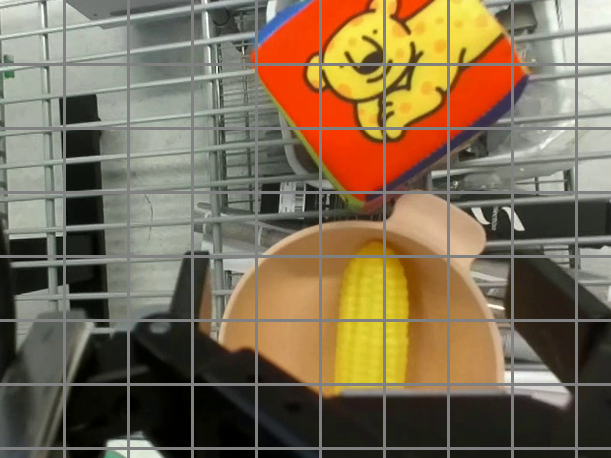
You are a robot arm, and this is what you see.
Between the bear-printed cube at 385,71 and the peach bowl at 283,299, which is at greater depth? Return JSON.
{"estimate": "peach bowl"}
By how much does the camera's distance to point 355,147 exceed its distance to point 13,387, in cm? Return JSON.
{"estimate_cm": 11.8}
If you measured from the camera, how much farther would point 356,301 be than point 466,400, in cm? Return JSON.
{"estimate_cm": 15.4}
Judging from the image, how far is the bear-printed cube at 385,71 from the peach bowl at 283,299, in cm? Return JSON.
{"estimate_cm": 12.3}
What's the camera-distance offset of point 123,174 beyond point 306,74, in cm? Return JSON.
{"estimate_cm": 82.6}
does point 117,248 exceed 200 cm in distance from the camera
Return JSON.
{"estimate": false}
